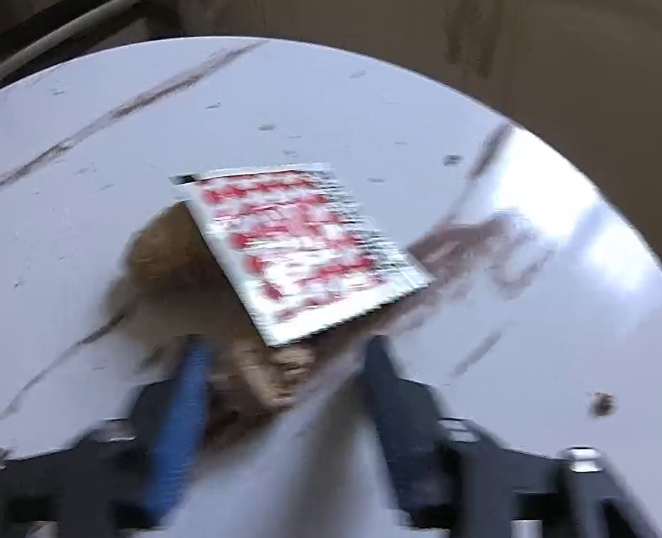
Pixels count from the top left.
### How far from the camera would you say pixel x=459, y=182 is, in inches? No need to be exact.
Approx. 7 in

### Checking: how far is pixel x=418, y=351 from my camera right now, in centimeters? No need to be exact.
Approx. 14 cm

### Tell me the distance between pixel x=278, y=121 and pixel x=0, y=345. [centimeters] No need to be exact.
Approx. 16 cm

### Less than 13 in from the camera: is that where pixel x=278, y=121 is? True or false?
True

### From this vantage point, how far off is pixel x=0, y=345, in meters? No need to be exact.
Approx. 0.13 m

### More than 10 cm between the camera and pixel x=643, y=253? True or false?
True

